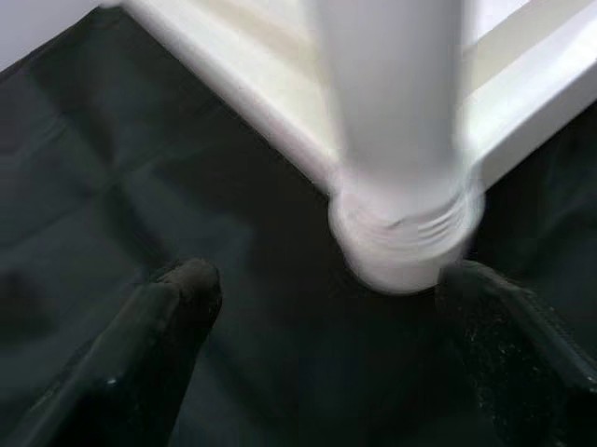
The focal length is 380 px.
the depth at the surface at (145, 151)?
23.2 centimeters
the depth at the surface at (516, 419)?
7.0 centimeters
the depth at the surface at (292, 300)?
15.2 centimeters
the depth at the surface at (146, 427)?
6.5 centimeters
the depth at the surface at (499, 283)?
7.6 centimeters
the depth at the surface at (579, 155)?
15.1 centimeters
